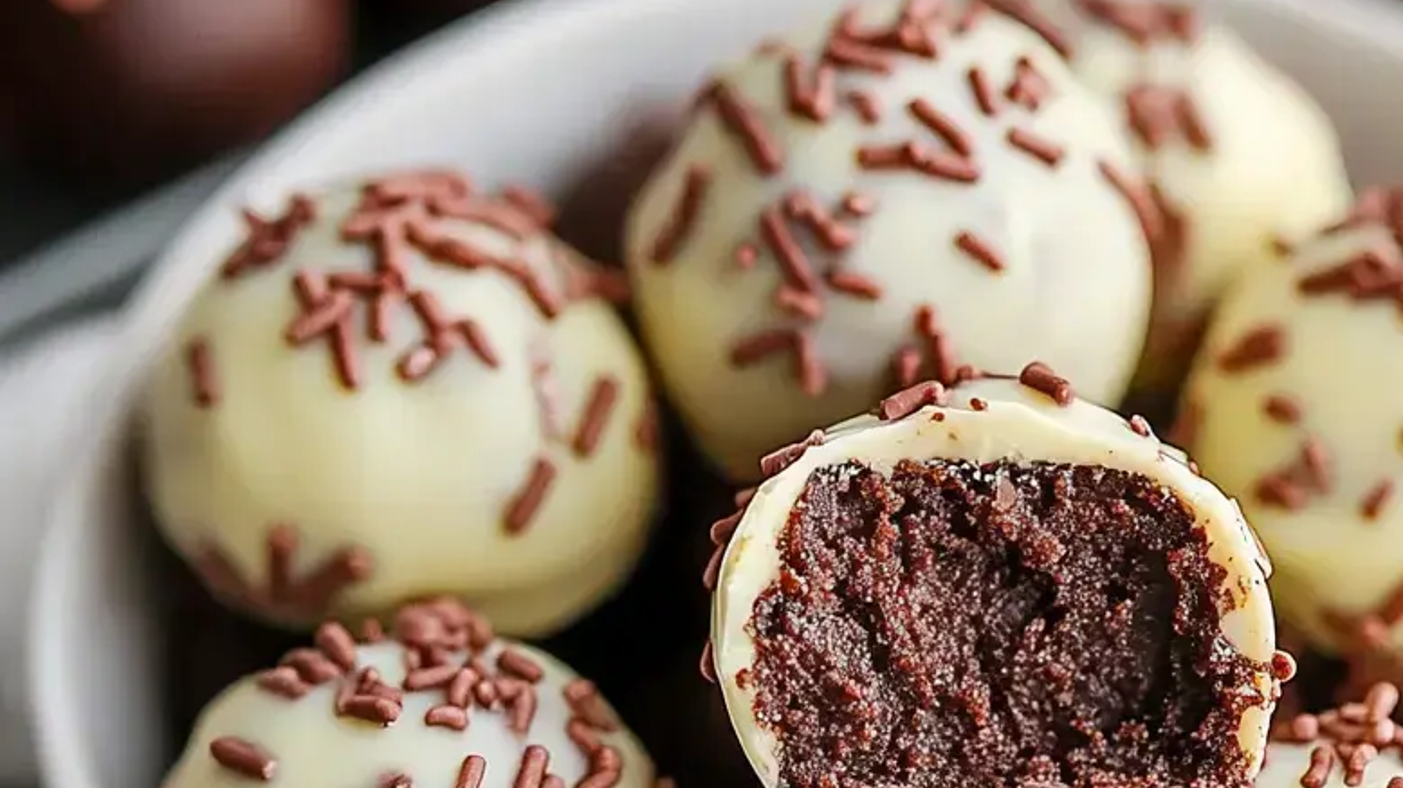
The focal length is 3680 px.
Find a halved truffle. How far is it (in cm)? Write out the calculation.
Location: (994, 613)
Edge pixels: (716, 597), (1272, 630)
Size in pixels = √((1272 − 716)² + (630 − 597)²) = 557 px
True size ≈ 3.2 cm
Depth = focal length × true size ÷ size in pixels = 3680 × 3.2 ÷ 557 = 21.1 cm
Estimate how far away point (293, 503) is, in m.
0.23
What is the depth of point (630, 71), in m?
0.26
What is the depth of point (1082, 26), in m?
0.25
